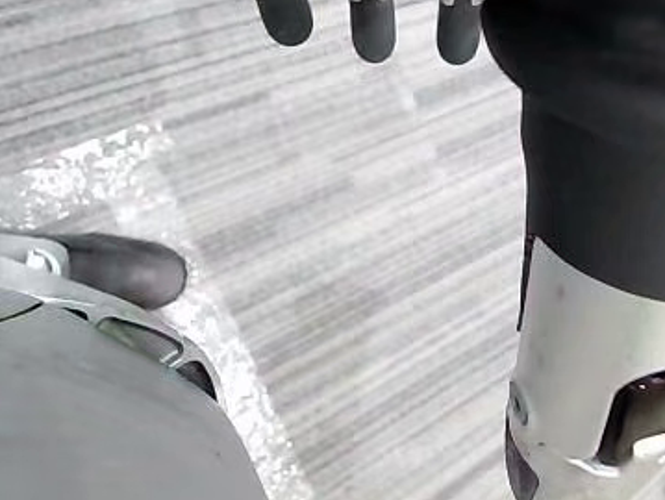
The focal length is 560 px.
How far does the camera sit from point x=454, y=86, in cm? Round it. 62 cm.
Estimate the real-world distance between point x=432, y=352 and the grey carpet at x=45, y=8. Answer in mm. 507 mm.
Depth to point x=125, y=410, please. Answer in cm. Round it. 19 cm.
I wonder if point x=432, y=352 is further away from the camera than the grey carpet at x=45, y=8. Yes.
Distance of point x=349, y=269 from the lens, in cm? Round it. 61 cm.
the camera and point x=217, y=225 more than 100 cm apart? No.
